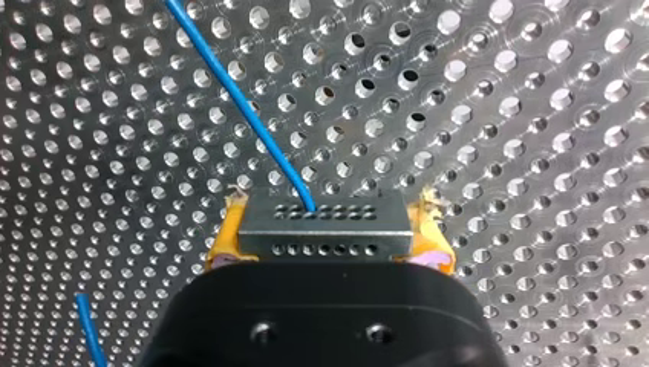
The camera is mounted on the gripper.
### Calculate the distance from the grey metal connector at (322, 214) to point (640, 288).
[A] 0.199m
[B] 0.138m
A

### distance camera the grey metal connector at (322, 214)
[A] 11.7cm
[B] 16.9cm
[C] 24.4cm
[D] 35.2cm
A

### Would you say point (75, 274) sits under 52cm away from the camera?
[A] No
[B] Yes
B

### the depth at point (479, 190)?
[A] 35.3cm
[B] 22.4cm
B

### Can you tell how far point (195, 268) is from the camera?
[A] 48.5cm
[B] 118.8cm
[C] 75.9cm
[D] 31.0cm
D

